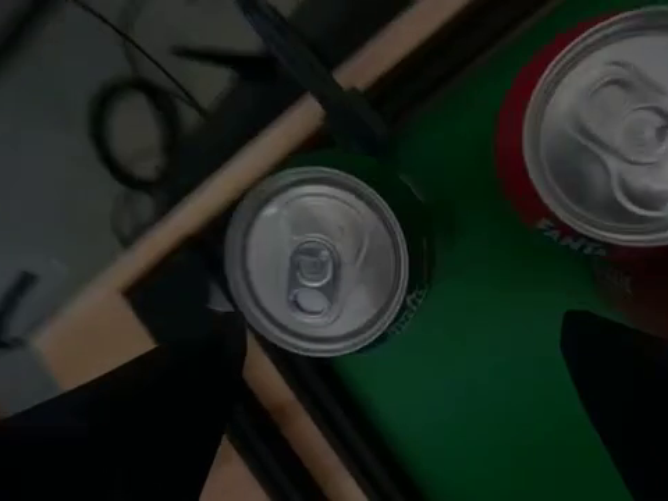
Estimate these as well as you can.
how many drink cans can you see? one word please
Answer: two
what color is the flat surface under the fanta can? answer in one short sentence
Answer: it's green.
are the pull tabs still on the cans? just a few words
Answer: yes, they're still on
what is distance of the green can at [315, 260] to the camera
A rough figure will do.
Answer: 12 centimeters
